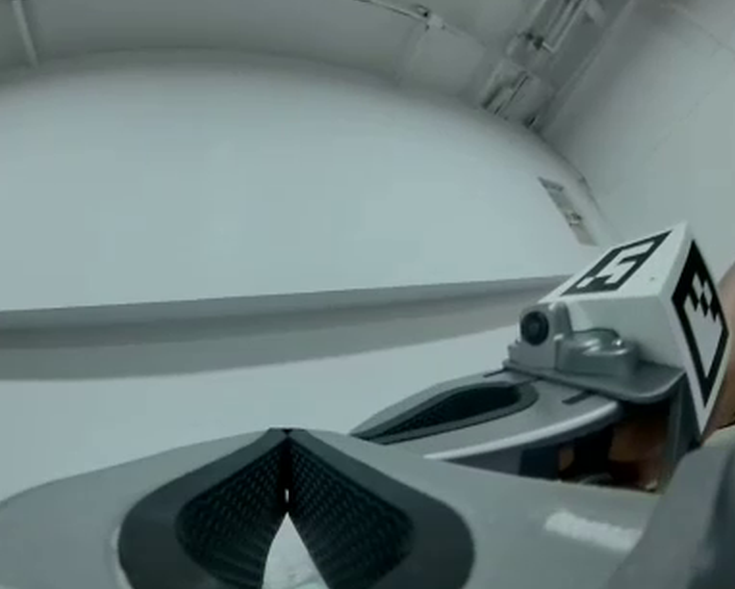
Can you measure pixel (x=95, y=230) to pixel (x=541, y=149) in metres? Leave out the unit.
3.19

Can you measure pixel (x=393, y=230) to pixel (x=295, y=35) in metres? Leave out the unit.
1.44

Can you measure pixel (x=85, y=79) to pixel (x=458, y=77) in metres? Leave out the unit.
2.49

